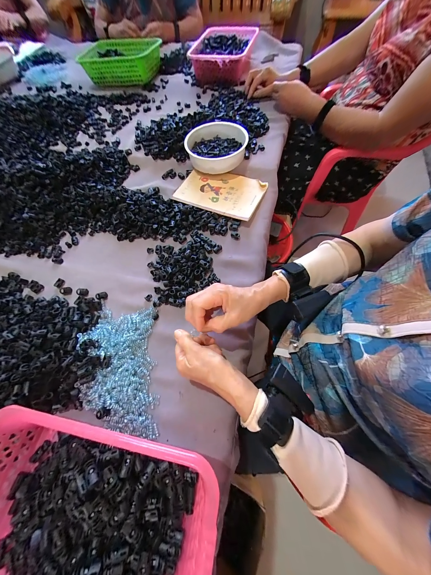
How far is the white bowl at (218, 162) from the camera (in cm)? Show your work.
Opposite edges: (183, 141), (248, 141)
True span ≈ 17.6 cm
Span in pixels = 248 − 183 = 65 px
Focal length ≈ 190 px
Depth = focal length × true span / span in pixels = 190 × 17.6 / 65 = 51.4 cm
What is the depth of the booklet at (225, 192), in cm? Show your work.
Opposite edges: (182, 182), (259, 202)
True span ≈ 20.4 cm
Span in pixels = √((259 − 182)² + (202 − 182)²) = 80 px
Depth = focal length × true span / span in pixels = 190 × 20.4 / 80 = 48.4 cm
